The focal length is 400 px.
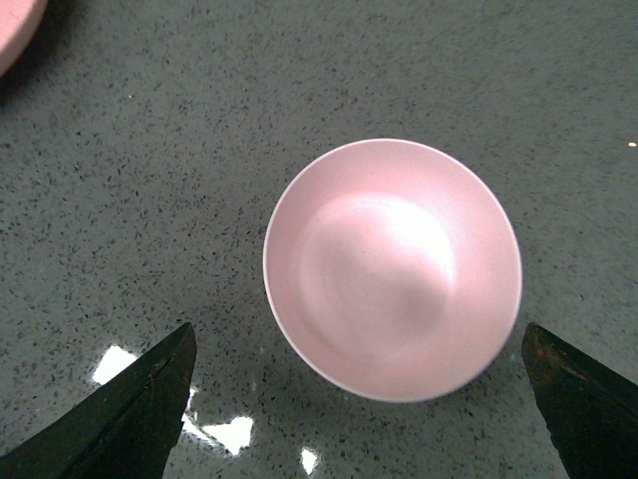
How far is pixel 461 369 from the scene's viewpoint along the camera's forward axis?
17.9 cm

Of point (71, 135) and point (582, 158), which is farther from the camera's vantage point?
point (582, 158)

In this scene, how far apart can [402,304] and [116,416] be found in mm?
170

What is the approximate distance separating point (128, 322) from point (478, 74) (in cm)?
25.7

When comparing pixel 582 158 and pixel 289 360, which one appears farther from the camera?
pixel 582 158

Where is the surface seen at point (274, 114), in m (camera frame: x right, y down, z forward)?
(-0.027, -0.077, 0.235)

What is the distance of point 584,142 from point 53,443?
11.89 inches

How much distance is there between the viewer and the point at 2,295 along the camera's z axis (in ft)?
0.643

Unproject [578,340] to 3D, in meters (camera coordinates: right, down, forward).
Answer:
(0.146, 0.054, 0.221)

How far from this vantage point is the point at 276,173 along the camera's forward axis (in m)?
0.227

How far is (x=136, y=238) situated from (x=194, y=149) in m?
0.059

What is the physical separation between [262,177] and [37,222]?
121 millimetres

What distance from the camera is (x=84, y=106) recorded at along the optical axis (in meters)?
0.222

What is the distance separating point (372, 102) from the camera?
24.4cm

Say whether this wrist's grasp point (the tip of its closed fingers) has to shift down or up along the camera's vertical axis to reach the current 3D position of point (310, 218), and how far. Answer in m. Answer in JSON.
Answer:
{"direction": "up", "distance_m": 0.036}

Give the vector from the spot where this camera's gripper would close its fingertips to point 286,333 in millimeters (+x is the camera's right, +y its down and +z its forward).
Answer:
(-22, 15, 67)

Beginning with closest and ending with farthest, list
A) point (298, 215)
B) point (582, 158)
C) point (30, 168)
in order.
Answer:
1. point (298, 215)
2. point (30, 168)
3. point (582, 158)

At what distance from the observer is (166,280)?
0.679ft

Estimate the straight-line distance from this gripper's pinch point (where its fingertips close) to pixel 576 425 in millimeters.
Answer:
52

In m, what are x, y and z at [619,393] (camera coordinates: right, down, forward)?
(0.056, 0.028, 0.073)

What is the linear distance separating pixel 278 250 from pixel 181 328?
9.1 centimetres

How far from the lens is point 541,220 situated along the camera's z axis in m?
0.237

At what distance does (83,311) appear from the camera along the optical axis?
0.199 metres

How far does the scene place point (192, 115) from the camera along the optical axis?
22.8cm

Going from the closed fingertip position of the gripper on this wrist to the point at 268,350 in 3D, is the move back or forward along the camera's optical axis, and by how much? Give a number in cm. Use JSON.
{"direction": "forward", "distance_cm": 10.5}

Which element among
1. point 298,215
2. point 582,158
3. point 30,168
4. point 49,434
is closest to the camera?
point 49,434
